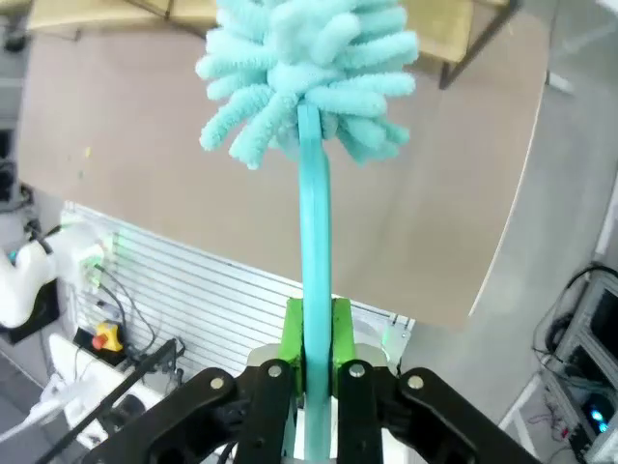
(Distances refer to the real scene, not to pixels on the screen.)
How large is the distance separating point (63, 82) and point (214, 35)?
82.1 centimetres

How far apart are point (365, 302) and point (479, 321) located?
107.6 cm

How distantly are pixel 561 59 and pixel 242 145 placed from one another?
165.4cm

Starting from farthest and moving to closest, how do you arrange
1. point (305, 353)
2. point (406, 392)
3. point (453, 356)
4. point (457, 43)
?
point (453, 356)
point (457, 43)
point (305, 353)
point (406, 392)

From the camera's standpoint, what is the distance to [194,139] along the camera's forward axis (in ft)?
2.01

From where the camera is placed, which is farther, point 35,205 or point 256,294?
point 35,205

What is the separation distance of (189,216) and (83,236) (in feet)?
1.48

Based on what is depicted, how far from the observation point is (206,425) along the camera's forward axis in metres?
0.09

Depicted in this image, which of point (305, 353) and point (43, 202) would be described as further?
point (43, 202)

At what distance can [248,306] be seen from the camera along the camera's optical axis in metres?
0.84

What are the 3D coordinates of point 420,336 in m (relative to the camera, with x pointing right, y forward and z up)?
(0.512, 1.506, -0.449)

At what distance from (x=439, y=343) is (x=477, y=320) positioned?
8.09 inches

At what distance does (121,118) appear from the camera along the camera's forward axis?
2.074 feet

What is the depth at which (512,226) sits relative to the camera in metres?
1.31

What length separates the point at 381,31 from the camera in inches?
4.44

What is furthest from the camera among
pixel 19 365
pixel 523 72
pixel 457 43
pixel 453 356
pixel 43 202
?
pixel 19 365

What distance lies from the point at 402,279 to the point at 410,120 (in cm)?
27.5

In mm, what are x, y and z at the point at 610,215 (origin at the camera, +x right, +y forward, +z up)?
(1366, 1151, 108)

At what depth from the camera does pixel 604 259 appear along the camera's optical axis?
1.21 m

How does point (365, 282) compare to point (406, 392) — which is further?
point (365, 282)

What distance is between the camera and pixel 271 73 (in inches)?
4.61

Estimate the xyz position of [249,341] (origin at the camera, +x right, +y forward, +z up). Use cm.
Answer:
(-15.4, 86.6, -26.5)

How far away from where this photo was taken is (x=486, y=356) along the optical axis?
1.46m
